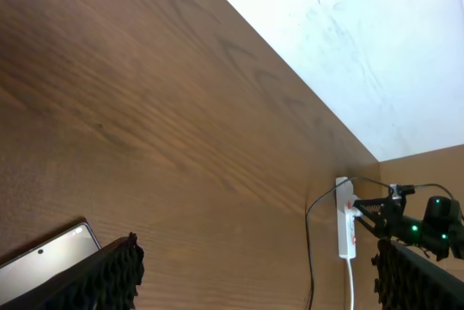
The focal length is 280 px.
Compute the up-down displacement of the phone located at column 17, row 276 from the gripper's pointing axis in the gripper's frame. (Unit: centimetres)
Answer: Down by 10.8cm.
left or right for the phone located at column 17, row 276
Answer: Left.
Robot self-check: advance 5cm in gripper direction; still short of the phone located at column 17, row 276? Answer yes or no.
Answer: Yes.
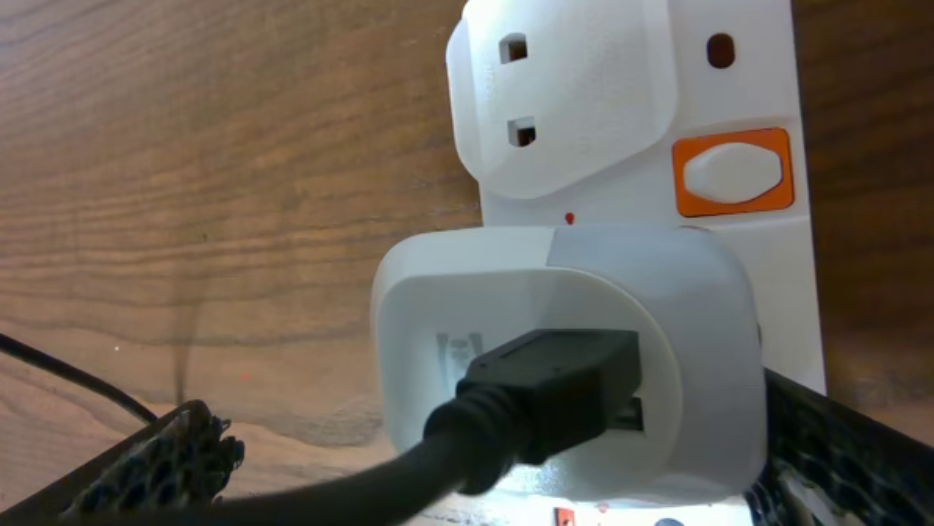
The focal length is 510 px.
Compute the up-down displacement of the white adapter located at column 477, row 285 from the gripper's pointing axis in the gripper's frame. (Unit: centimetres)
Answer: Up by 3.0cm.
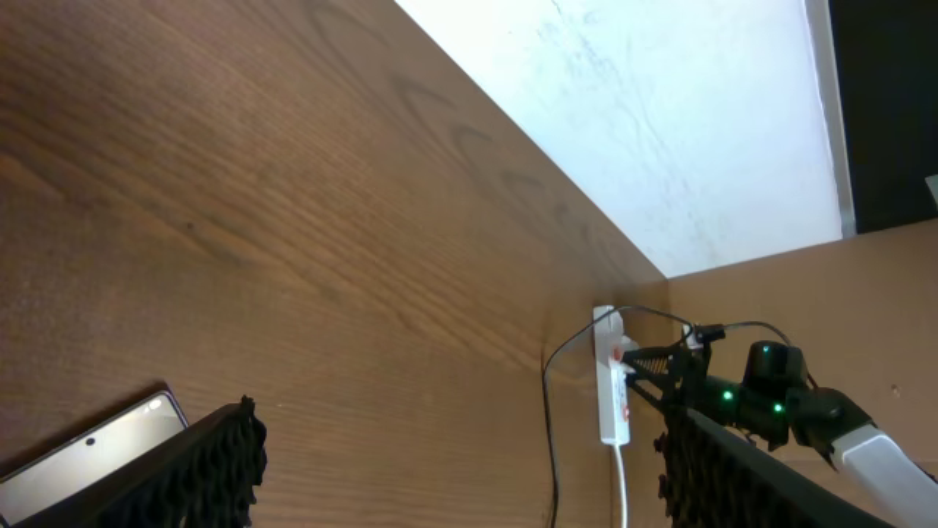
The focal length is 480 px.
Compute the up-down displacement of the phone located at column 44, row 483 from the gripper's pointing axis in the gripper's frame. (Unit: centimetres)
Answer: Down by 11.2cm.
